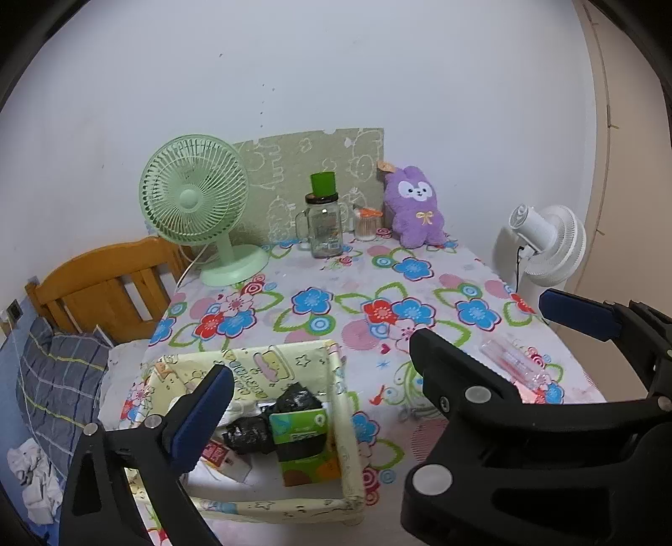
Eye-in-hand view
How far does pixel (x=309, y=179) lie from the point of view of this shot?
61 centimetres from the camera.
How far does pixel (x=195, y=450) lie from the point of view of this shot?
7 centimetres from the camera.
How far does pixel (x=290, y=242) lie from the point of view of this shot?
68 centimetres from the camera.
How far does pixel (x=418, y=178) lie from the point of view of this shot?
59 centimetres from the camera.
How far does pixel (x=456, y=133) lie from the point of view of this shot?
57 centimetres from the camera.
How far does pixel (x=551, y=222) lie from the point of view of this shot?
60 centimetres from the camera.
